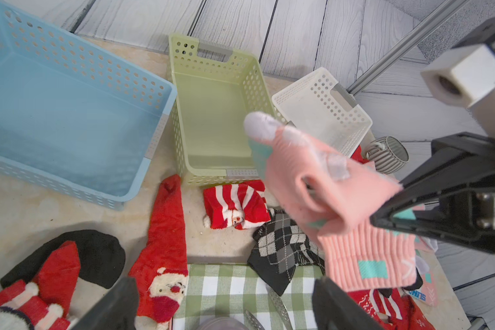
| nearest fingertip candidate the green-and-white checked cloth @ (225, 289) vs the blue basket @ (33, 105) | the green-and-white checked cloth |
